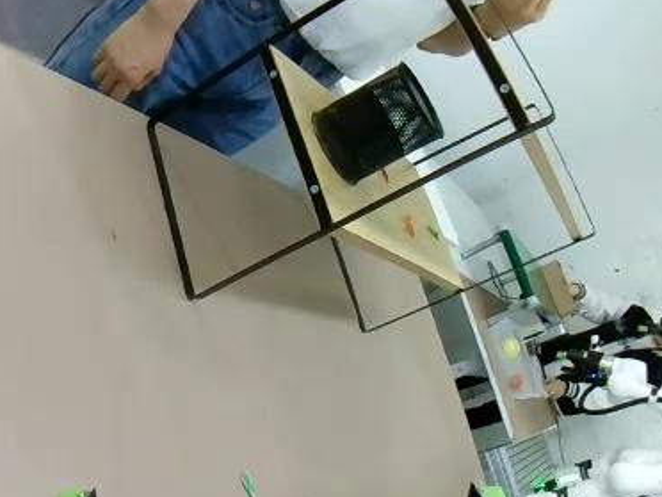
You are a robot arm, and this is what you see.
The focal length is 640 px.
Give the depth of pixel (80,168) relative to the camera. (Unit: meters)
0.555 meters
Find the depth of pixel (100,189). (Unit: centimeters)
56.8 centimeters
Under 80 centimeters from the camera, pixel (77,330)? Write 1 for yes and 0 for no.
1
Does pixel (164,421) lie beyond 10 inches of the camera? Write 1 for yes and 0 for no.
1
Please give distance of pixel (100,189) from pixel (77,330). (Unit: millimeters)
161 millimeters
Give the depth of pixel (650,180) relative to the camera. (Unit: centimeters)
403.8 centimeters
